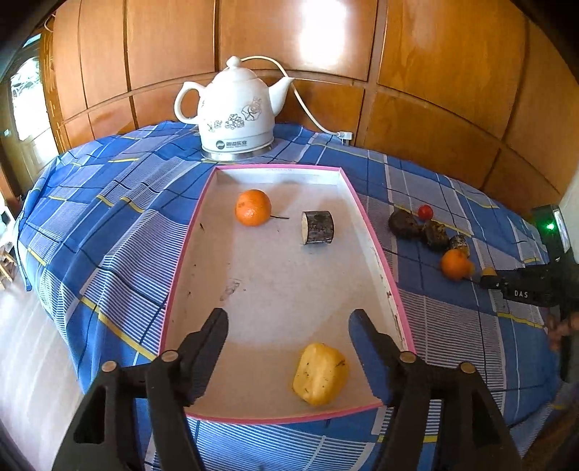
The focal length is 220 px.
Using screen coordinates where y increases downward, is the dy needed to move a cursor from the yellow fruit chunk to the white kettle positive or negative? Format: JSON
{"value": "negative"}
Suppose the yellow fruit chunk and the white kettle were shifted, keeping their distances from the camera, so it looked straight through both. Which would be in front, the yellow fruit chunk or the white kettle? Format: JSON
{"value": "the yellow fruit chunk"}
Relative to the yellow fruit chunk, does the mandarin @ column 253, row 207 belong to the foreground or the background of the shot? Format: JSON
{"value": "the background"}
